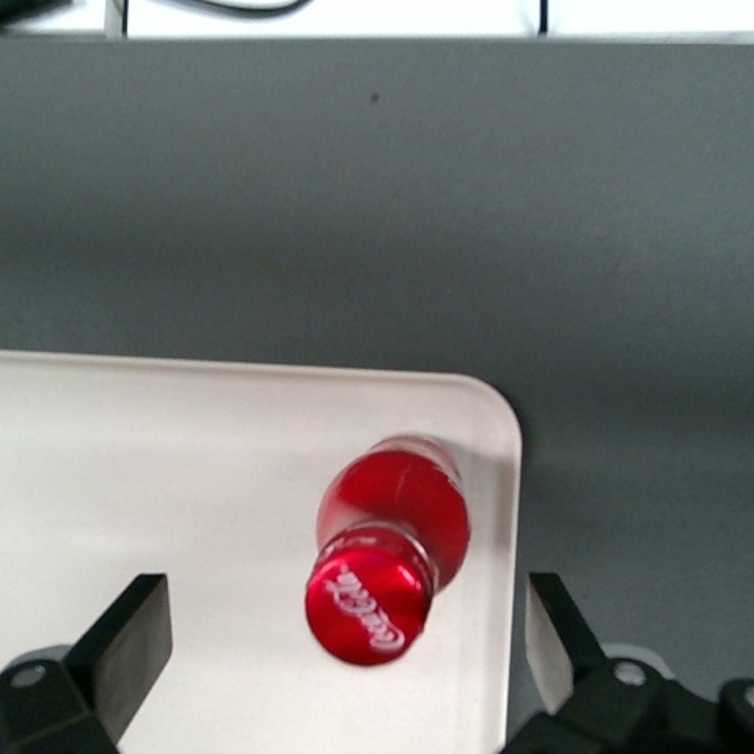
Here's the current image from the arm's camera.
<question>Along the viewing direction, how far away is the red cap at (x=369, y=588)?</question>
<answer>From the lens, the red cap at (x=369, y=588) is about 0.15 m away.</answer>
<question>Could you tell me the width of the red cap at (x=369, y=588)?</question>
<answer>For the red cap at (x=369, y=588), the width is 0.03 m.</answer>
